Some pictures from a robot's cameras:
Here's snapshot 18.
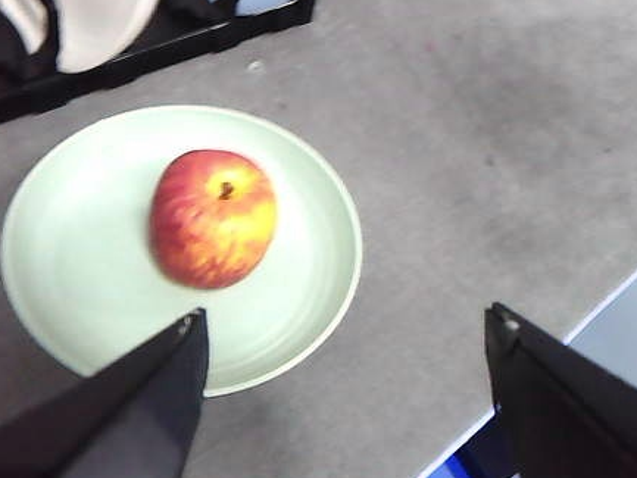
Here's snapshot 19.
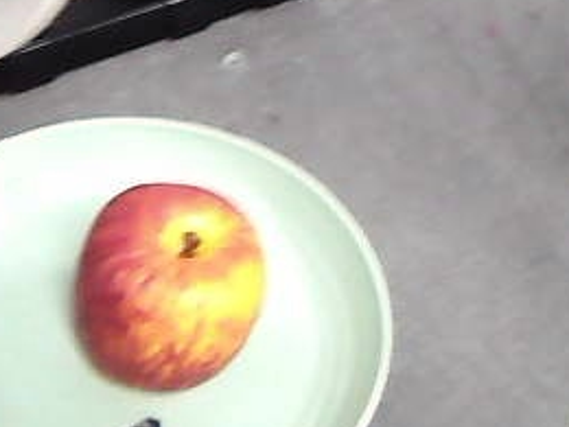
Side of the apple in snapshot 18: left.
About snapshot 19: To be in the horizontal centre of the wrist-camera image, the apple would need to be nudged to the right.
